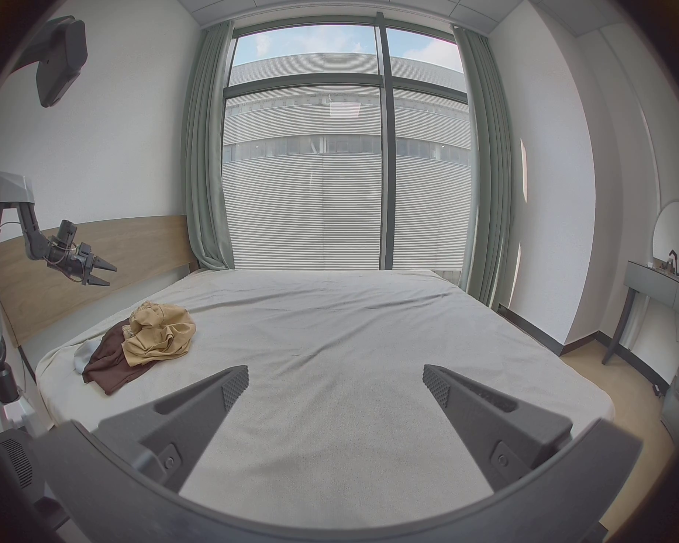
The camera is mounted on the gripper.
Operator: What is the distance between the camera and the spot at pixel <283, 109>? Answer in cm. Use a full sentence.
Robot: The z-distance from the camera to the spot at pixel <283, 109> is 128.3 cm.
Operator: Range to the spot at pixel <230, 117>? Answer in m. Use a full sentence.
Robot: In this image, the depth of the spot at pixel <230, 117> is roughly 1.262 m.
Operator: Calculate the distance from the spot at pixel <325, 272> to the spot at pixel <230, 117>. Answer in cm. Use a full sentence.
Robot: The segment joining the spot at pixel <325, 272> and the spot at pixel <230, 117> has a length of 163.6 cm.
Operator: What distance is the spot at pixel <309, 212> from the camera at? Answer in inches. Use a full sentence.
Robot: From where the picture was taken, the spot at pixel <309, 212> is about 59.6 in away.
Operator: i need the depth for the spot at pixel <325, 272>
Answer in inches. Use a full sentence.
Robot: Measured from the camera, the spot at pixel <325, 272> is 56.7 in away.
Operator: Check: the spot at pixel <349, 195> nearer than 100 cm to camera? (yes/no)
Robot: no
